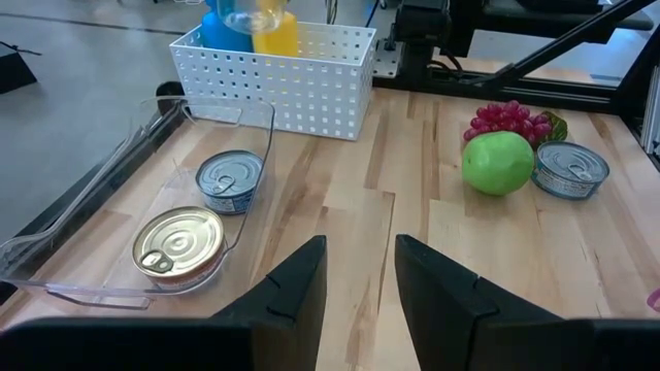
Laterally, the tin can at (571, 171) lies away from the gripper tips by 29.6 cm right.
The basket at (315, 86) sits 39.3 cm from the gripper's fingertips.
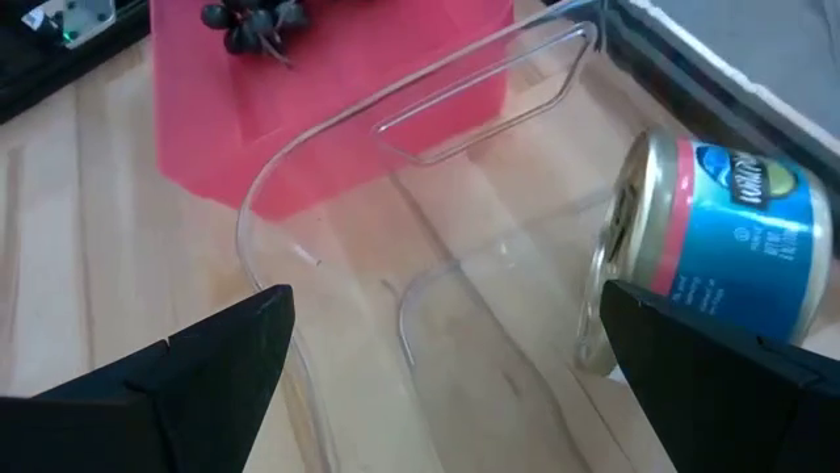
Laterally, the tin can at (715, 234) lies away from the gripper tips by 6.2 cm right.
The blue label at (748, 243) sits 7.1 cm from the gripper's fingertips.
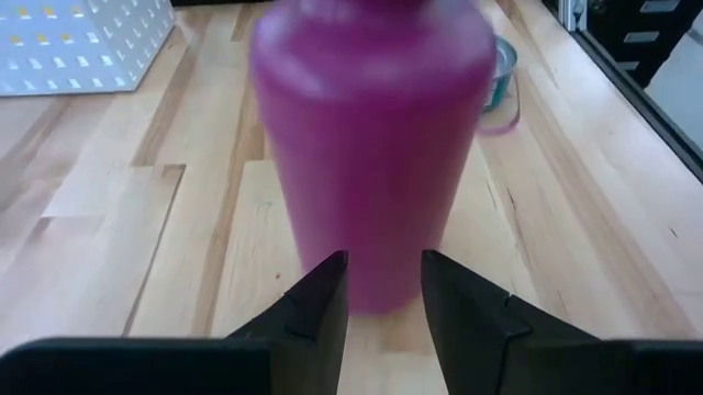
Laterally, the can at (506, 60) lies away from the gripper tips by 11.1 cm right.
